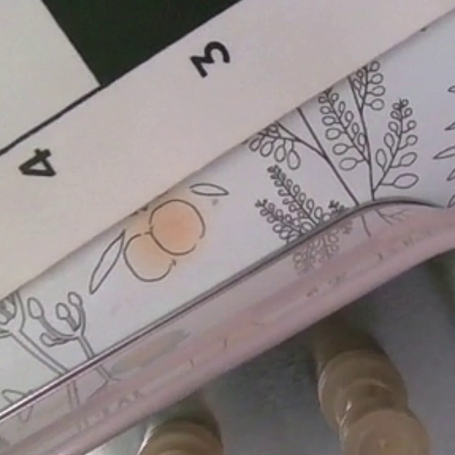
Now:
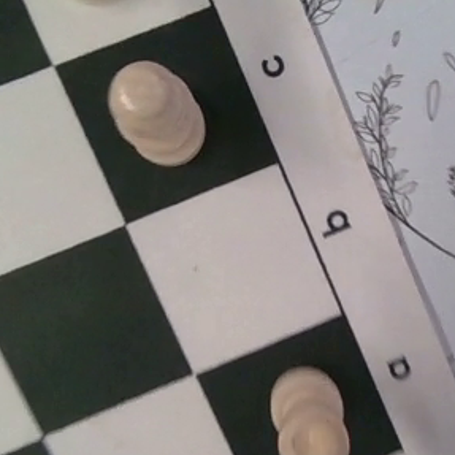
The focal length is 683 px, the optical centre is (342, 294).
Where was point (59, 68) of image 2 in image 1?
out of view
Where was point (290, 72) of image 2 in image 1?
out of view
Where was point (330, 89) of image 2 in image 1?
out of view
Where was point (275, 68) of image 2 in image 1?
out of view
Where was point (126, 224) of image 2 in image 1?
out of view
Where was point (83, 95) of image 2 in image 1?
out of view
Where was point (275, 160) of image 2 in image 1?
out of view
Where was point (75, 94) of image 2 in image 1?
out of view
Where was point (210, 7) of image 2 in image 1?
out of view
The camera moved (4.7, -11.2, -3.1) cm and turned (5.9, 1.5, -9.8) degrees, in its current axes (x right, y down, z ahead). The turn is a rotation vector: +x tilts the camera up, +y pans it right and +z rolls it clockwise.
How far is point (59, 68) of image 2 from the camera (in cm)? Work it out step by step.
Same point in image 1: out of view, so can't triangulate
Depth ≈ 14.7 cm
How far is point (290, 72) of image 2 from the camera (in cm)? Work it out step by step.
Same point in image 1: out of view, so can't triangulate
Depth ≈ 15.3 cm
